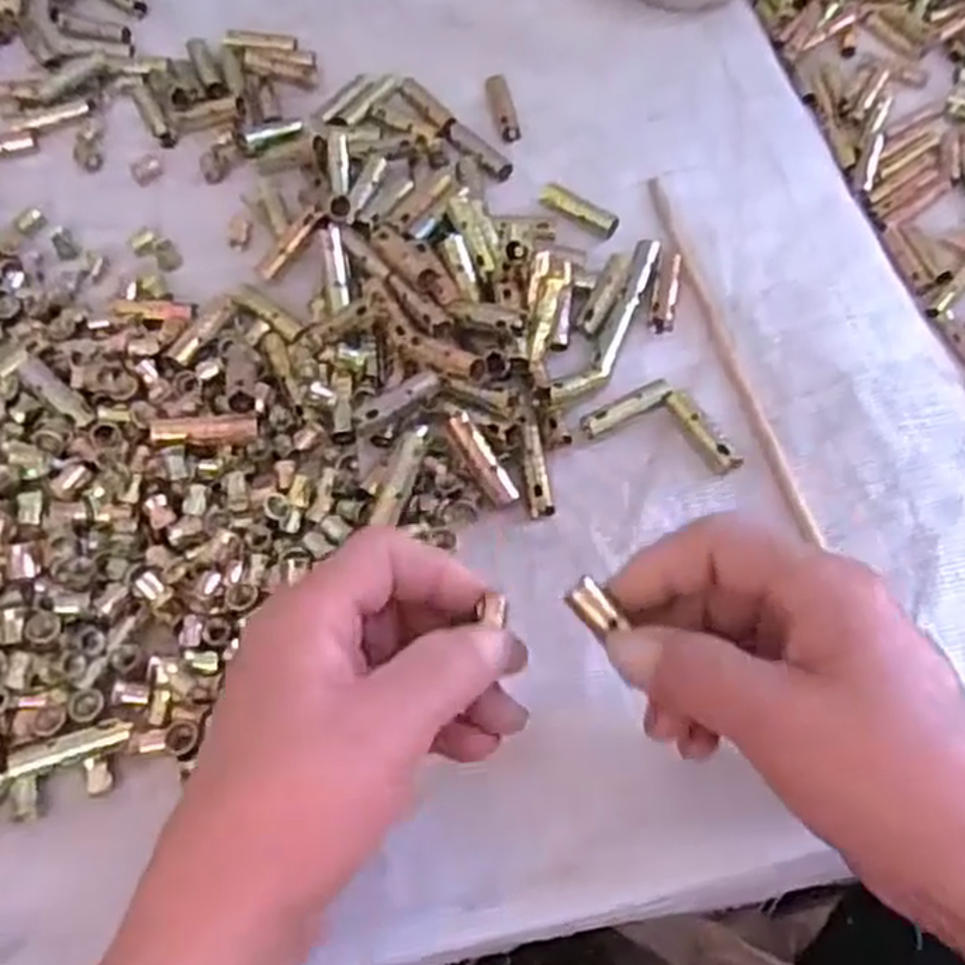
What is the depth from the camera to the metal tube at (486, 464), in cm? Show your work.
Edges: (450, 414), (510, 505)
Physical size across the line of sight ≈ 4.3 cm
Size in the image = sqrt((510 - 450)^2 + (505 - 414)^2) = 109 px
Focal length ≈ 940 px
Depth = focal length * physical size / size in the image = 940 * 4.3 / 109 = 37.1 cm
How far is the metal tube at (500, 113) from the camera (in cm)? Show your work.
Edges: (492, 75), (512, 143)
Physical size across the line of sight ≈ 3.7 cm
Size in the image = sqrt((512 - 492)^2 + (143 - 75)^2) = 71 px
Depth = focal length * physical size / size in the image = 940 * 3.7 / 71 = 49.0 cm
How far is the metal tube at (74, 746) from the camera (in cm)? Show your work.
Edges: (0, 774), (131, 732)
Physical size across the line of sight ≈ 4.8 cm
Size in the image = sqrt((131 - 0)^2 + (774 - 732)^2) = 138 px
Depth = focal length * physical size / size in the image = 940 * 4.8 / 138 = 32.7 cm
